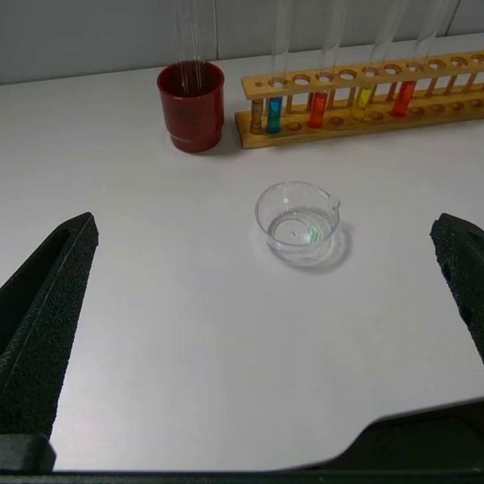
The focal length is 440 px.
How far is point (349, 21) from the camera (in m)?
0.69
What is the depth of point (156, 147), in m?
0.57
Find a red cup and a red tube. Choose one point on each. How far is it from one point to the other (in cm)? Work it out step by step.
Red cup: pixel (191, 78), depth ≈ 54.9 cm
Red tube: pixel (407, 89), depth ≈ 54.4 cm
Offset across the image ≈ 27.2 cm
Depth offset = 54.9 - 54.4 = 0.5 cm
Total distance = sqrt(offset across the image^2 + depth offset^2) = sqrt(27.2^2 + 0.5^2) = 27.2 cm
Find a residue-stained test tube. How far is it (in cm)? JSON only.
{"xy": [317, 96], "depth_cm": 53.2}
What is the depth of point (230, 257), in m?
0.47
